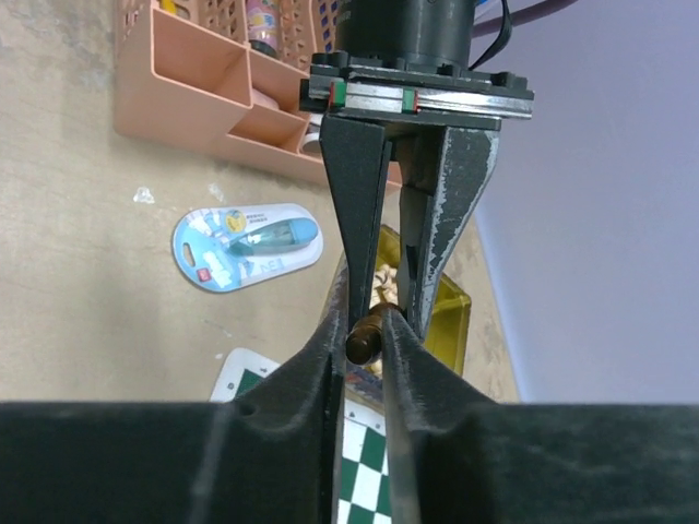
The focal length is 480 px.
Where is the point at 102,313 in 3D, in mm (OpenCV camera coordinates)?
(-186, 39, 363)

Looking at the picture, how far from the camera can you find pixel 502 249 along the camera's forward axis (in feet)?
2.507

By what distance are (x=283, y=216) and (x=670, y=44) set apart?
21.63 inches

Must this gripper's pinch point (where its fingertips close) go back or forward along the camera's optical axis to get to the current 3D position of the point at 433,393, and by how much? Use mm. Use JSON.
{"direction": "back", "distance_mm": 69}

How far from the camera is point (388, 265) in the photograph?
1.866ft

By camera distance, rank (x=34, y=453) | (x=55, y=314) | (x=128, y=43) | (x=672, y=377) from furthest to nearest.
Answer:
(x=672, y=377)
(x=128, y=43)
(x=55, y=314)
(x=34, y=453)

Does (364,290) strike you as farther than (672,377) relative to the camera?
No

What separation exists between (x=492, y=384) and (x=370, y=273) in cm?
55.6

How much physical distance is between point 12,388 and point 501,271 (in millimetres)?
654

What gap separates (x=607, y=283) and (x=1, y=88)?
0.700 m

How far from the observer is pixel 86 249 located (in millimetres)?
371

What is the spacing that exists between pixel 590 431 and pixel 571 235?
2.378 ft

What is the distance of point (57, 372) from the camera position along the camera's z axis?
33.3 cm

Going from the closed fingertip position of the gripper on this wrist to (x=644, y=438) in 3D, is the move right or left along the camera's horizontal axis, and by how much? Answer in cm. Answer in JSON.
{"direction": "right", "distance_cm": 1.6}

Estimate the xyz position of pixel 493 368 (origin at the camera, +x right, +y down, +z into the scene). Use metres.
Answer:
(0.210, 0.155, 0.682)

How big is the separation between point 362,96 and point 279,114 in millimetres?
321

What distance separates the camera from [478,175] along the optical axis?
0.169 metres

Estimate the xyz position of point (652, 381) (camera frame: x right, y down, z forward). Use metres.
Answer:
(0.397, 0.157, 0.598)

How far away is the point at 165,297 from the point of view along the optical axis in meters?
0.399

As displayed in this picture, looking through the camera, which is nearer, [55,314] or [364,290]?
[364,290]

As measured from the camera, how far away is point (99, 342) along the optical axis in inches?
14.04

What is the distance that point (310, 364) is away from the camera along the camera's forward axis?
0.318 feet

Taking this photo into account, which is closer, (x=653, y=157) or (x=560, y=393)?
(x=653, y=157)

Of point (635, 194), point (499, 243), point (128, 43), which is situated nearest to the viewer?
point (128, 43)

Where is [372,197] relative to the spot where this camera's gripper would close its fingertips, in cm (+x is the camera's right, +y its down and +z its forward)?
(0.4, -4.1, 2.0)

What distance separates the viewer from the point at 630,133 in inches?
24.81

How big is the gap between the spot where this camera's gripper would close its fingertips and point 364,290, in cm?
2.5
